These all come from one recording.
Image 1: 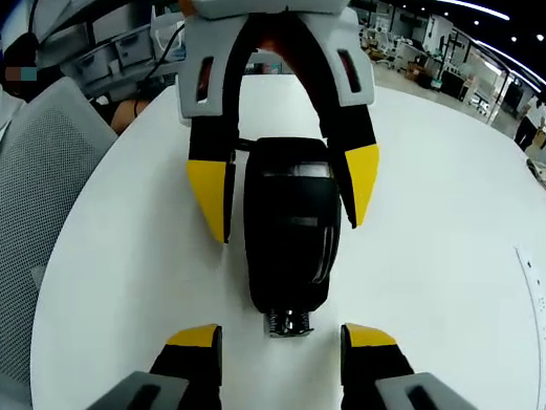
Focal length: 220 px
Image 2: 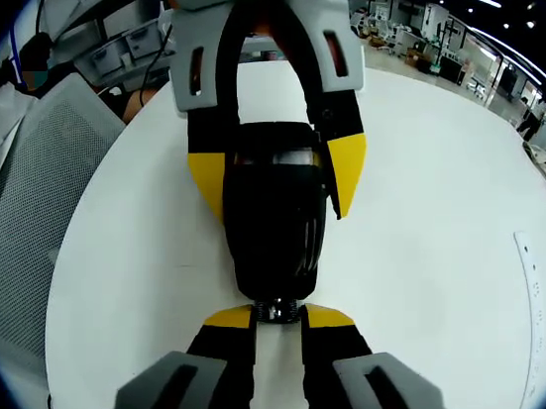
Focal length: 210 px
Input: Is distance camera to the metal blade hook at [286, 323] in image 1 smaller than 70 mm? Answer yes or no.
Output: no
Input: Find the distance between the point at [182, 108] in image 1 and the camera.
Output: approx. 101 mm
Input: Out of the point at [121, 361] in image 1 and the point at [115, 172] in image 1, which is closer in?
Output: the point at [121, 361] in image 1
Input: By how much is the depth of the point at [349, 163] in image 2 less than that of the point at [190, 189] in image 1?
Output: 107 mm
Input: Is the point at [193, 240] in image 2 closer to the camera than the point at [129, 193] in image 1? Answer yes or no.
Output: yes
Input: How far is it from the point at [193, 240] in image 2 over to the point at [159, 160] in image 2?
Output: approx. 119 mm
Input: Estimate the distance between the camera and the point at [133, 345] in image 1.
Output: approx. 112 mm
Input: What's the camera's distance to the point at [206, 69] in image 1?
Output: approx. 99 mm
